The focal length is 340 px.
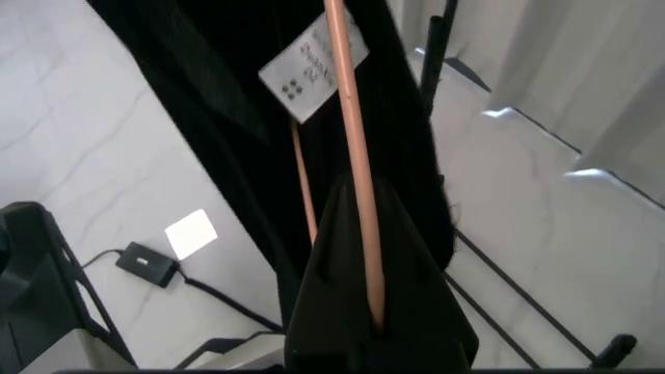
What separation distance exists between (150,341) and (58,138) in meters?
1.088

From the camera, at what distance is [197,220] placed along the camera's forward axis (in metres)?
1.265

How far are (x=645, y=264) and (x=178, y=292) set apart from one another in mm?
1530

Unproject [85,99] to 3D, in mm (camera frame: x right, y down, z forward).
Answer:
(-1211, -437, 1651)

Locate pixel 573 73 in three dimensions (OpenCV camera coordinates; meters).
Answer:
(0.841, -0.395, 1.150)

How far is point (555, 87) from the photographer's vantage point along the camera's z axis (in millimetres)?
1237

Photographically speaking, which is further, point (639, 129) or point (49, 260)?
point (639, 129)

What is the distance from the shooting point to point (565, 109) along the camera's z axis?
1.256m

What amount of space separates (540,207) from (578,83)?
0.448 m

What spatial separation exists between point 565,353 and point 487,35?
1177 mm

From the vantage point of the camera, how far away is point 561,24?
108.4cm

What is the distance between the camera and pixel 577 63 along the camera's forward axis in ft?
3.676

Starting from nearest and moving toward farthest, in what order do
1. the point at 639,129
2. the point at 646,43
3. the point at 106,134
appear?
the point at 646,43
the point at 639,129
the point at 106,134

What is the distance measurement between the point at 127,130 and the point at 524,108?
5.707 feet

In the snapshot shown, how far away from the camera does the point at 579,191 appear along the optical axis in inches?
47.91

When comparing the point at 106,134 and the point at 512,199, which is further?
the point at 106,134

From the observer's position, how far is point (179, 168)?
1392mm

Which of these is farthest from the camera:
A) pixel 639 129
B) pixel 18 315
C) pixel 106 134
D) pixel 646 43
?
pixel 106 134

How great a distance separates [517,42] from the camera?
1.187 metres

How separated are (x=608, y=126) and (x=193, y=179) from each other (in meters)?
1.506

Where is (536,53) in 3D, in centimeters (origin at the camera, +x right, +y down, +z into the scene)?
(74.8, -48.5, 120.5)

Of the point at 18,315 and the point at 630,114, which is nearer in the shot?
the point at 18,315

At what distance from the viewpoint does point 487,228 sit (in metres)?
1.178
